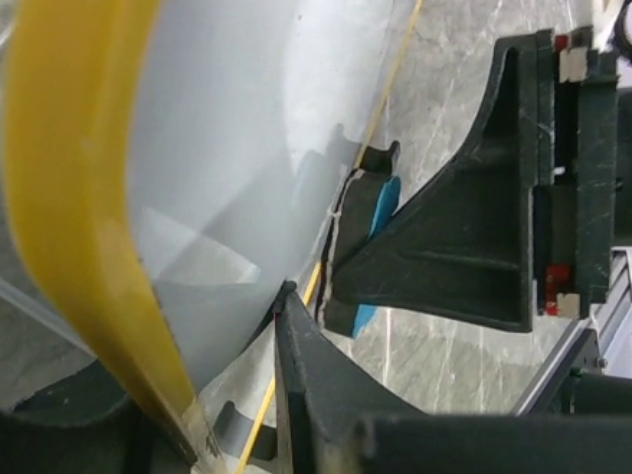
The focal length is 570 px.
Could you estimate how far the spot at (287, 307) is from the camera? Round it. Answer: 13cm
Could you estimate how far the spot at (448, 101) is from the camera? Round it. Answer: 40cm
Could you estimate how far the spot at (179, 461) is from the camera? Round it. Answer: 11cm
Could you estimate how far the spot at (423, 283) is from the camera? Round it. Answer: 23cm
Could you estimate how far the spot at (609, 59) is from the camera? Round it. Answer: 17cm
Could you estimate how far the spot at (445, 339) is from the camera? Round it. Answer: 39cm
